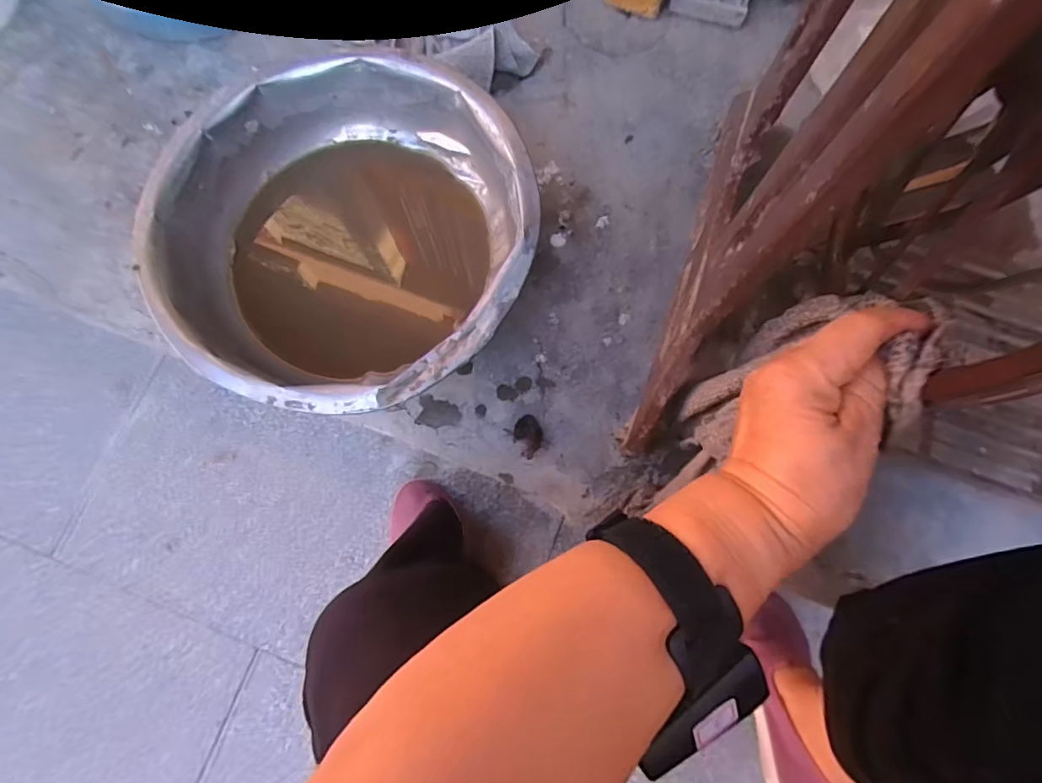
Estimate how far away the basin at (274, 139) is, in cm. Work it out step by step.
Opposite edges: (133, 233), (539, 233)
Physical size ≈ 41.9 cm
Apparent size = 539 - 133 = 406 px
Focal length ≈ 510 px
Distance = focal length · physical size / apparent size = 510 · 41.9 / 406 = 52.6 cm
